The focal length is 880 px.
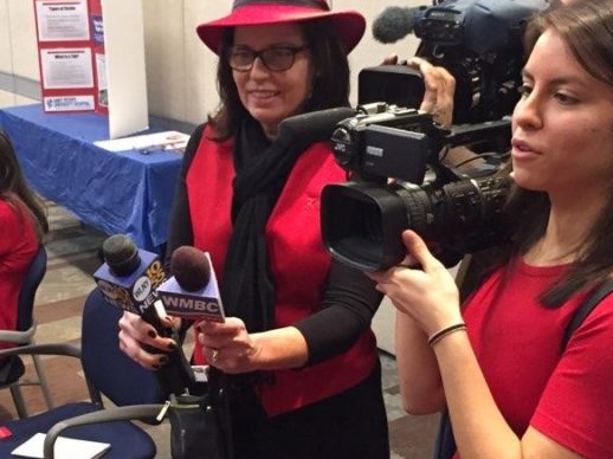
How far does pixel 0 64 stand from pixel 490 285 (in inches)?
240

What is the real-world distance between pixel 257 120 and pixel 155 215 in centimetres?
266

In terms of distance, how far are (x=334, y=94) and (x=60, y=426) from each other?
102 cm

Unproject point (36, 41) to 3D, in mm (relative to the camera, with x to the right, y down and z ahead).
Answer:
(-1814, -1256, 5877)

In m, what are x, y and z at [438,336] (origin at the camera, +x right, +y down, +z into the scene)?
(0.15, 0.12, 1.03)

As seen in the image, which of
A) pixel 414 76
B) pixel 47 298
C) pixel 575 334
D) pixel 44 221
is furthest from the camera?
pixel 47 298

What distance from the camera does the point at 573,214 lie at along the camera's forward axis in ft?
3.52

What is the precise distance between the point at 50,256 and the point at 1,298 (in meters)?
2.47

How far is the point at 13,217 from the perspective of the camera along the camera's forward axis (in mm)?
2710

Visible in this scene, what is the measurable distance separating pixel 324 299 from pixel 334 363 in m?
0.12

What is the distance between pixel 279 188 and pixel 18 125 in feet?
13.9

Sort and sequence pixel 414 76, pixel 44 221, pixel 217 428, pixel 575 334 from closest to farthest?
pixel 575 334
pixel 414 76
pixel 217 428
pixel 44 221

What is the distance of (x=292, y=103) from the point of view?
152cm

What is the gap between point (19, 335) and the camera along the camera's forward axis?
2576mm

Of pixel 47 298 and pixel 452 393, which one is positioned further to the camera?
pixel 47 298

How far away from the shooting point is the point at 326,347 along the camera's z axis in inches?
55.9

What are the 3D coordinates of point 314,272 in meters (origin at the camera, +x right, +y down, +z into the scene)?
(0.01, 0.07, 1.48)

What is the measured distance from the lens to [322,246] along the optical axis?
148 cm

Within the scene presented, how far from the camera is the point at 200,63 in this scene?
470 cm

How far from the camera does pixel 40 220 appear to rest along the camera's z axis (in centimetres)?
286

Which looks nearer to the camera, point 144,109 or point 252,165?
point 252,165

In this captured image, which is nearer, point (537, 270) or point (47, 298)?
point (537, 270)

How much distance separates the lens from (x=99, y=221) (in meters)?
4.57
